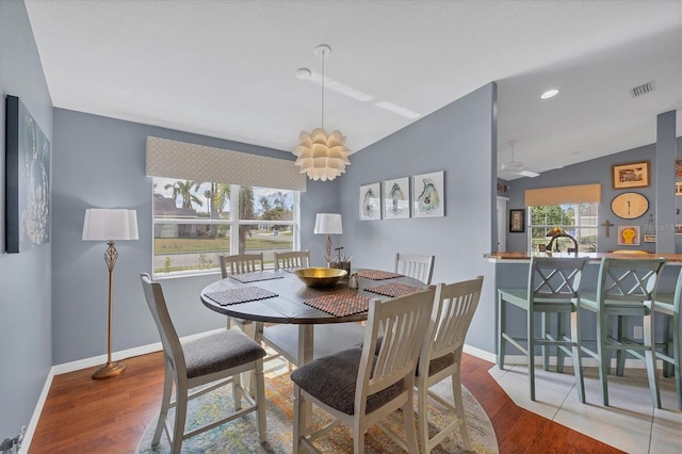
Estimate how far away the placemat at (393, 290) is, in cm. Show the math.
Edge pixels: (363, 289), (422, 289)
Physical size ≈ 38.5 cm
Size in pixels = 422 - 363 = 59 px
Focal length ≈ 290 px
Depth = focal length × physical size / size in pixels = 290 × 38.5 / 59 = 189.2 cm
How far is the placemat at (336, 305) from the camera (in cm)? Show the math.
Edge pixels: (303, 302), (370, 298)
Physical size ≈ 35.9 cm
Size in pixels = √((370 - 303)² + (302 - 298)²) = 67 px
Depth = focal length × physical size / size in pixels = 290 × 35.9 / 67 = 155.4 cm
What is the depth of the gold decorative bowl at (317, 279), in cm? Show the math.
Edge pixels: (294, 273), (347, 273)
Physical size ≈ 36.5 cm
Size in pixels = 347 - 294 = 53 px
Depth = focal length × physical size / size in pixels = 290 × 36.5 / 53 = 199.7 cm
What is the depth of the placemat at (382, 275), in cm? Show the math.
Edge pixels: (357, 272), (402, 276)
Physical size ≈ 37.8 cm
Size in pixels = √((402 - 357)² + (276 - 272)²) = 45 px
Depth = focal length × physical size / size in pixels = 290 × 37.8 / 45 = 243.6 cm
